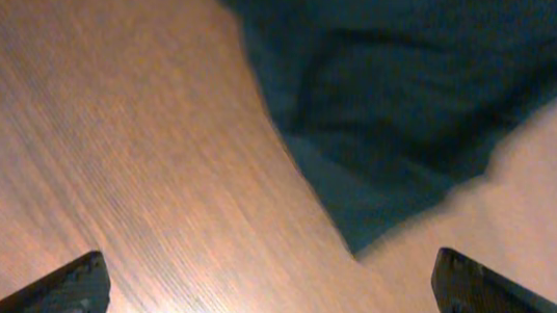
the spot at pixel (138, 162) z-depth: 20.6 cm
the spot at pixel (555, 223) z-depth: 32.3 cm
the spot at pixel (480, 137) z-depth: 26.9 cm
the spot at pixel (112, 3) z-depth: 18.9 cm
the spot at pixel (202, 40) z-depth: 20.6 cm
the spot at pixel (368, 168) z-depth: 24.6 cm
